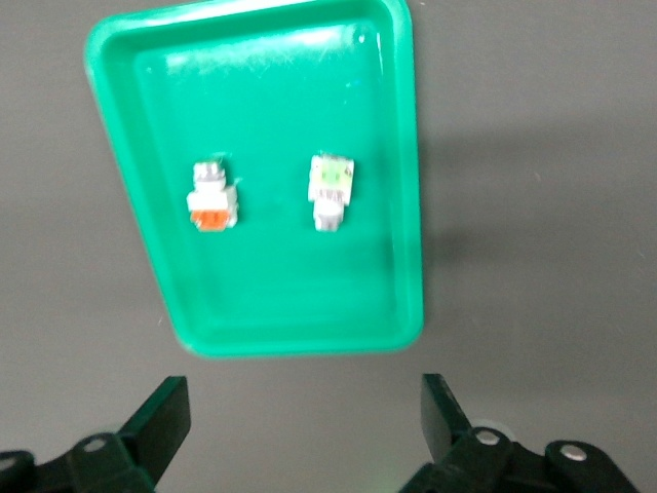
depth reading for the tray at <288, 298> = 43.3 cm.
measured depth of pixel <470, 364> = 44.7 cm.
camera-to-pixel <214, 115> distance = 36.2 cm.
